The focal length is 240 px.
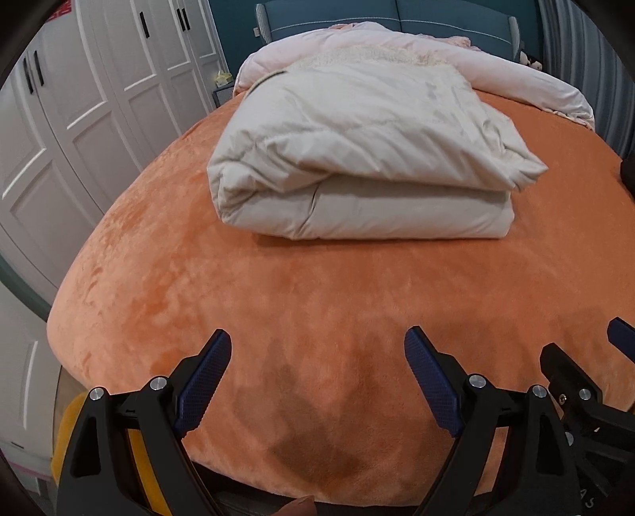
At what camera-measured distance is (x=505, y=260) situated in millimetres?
166

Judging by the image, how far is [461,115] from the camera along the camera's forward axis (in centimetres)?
14.9

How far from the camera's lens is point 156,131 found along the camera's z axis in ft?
3.33

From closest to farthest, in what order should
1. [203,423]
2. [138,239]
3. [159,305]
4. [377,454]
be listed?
[377,454] < [203,423] < [159,305] < [138,239]

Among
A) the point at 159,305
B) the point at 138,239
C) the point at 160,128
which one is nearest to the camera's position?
the point at 159,305

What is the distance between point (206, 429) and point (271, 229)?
0.15m

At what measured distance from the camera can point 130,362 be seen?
0.496ft

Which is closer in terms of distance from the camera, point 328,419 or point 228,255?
point 328,419

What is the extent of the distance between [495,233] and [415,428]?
16.9cm

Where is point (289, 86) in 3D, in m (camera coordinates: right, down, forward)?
(-0.022, -0.135, 0.148)

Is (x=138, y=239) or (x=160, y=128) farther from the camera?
(x=160, y=128)

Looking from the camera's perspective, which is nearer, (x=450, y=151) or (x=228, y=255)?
(x=450, y=151)

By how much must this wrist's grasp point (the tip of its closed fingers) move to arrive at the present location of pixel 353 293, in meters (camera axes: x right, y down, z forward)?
(0.024, -0.014, 0.042)

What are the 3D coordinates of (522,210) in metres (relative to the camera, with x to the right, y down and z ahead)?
(0.224, -0.060, 0.196)

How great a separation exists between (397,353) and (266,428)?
93mm

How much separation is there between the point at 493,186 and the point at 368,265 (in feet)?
0.38

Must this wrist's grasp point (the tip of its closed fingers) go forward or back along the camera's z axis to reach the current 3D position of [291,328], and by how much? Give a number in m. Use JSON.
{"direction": "forward", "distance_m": 0.031}

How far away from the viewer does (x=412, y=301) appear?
161 millimetres

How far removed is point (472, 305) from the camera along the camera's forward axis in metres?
0.15

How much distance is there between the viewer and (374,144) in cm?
13.0

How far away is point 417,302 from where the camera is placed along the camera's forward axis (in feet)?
0.52

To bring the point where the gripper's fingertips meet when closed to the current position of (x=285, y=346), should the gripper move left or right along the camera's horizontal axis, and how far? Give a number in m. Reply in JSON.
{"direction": "left", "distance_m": 0.022}

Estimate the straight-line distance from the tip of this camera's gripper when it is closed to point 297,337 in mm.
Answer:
33

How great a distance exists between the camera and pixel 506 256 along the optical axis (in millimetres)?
168

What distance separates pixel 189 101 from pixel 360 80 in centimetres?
171.7

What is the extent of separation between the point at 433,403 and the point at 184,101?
1842 millimetres

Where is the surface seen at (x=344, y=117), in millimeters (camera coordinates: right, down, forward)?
(15, -90, 130)
